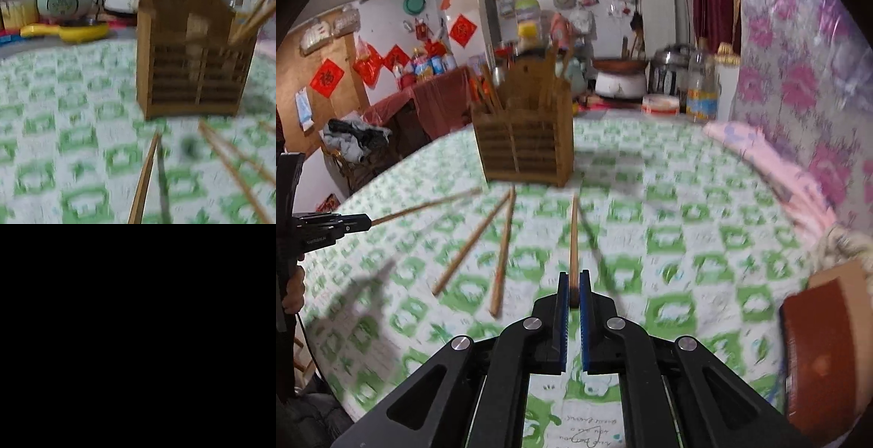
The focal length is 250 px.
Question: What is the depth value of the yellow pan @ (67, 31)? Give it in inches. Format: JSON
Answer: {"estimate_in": 26.1}

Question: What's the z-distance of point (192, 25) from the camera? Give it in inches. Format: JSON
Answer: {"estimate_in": 12.2}

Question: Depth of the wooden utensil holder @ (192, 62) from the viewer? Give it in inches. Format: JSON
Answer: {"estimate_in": 11.7}

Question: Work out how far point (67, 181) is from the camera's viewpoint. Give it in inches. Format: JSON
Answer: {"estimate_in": 8.7}

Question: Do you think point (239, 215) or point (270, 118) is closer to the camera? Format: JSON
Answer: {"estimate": "point (239, 215)"}

